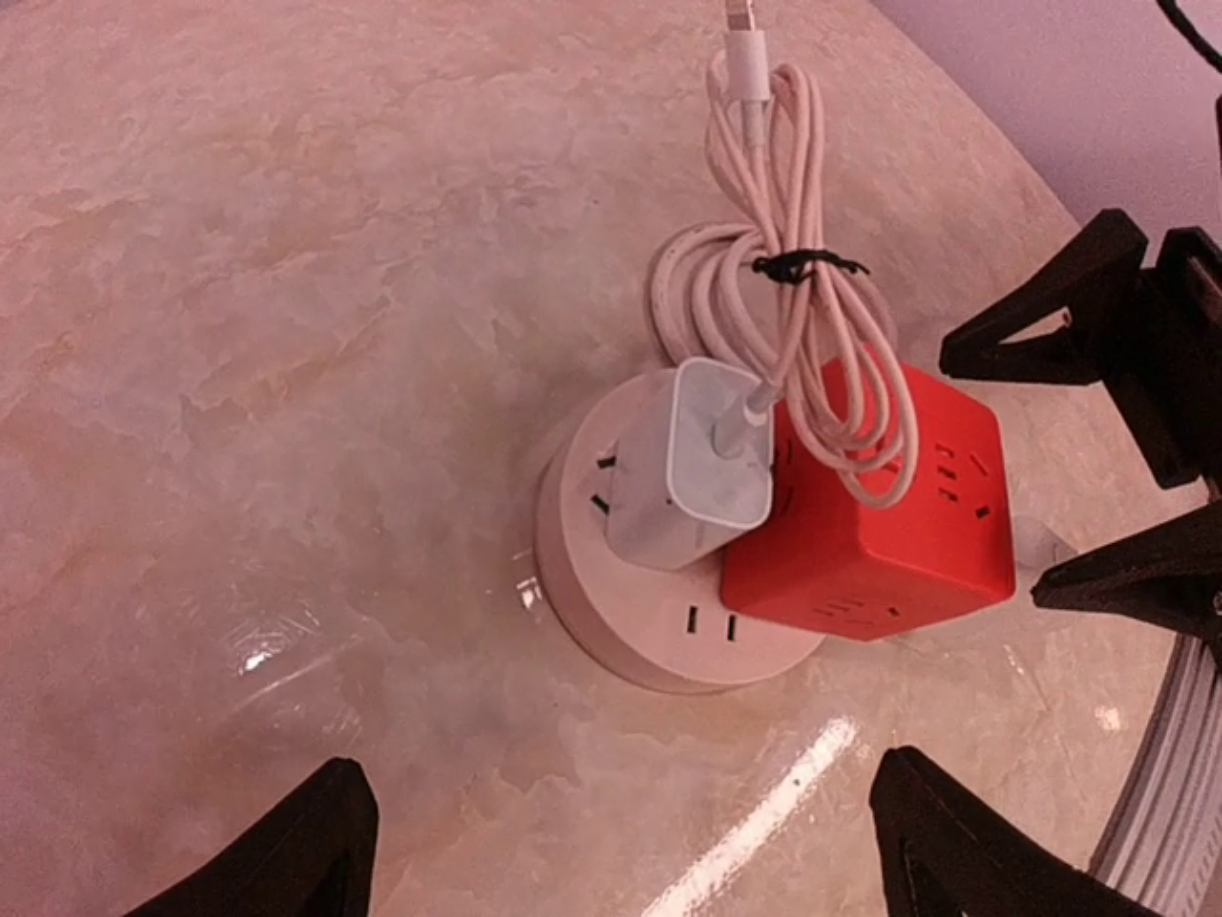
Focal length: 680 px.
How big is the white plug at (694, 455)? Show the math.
True size: about 5.3 cm
Edges: (683, 566), (705, 358)
Size in the image = sqrt((705 - 683)^2 + (566 - 358)^2) = 209 px
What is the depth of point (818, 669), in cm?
22.4
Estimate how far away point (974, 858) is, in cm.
6.1
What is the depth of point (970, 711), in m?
0.239
